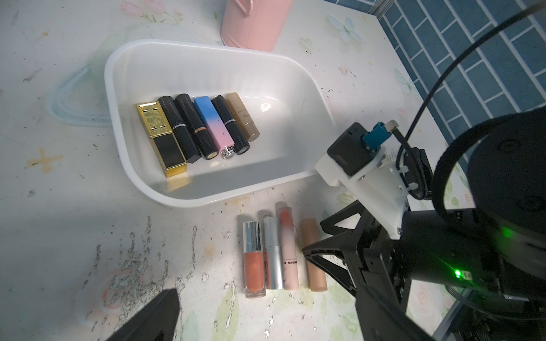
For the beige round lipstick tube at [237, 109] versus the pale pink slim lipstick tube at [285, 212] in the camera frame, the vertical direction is up.
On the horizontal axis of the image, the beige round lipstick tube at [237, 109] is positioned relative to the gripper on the left.
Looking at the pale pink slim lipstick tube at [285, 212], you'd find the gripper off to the left in this shot.
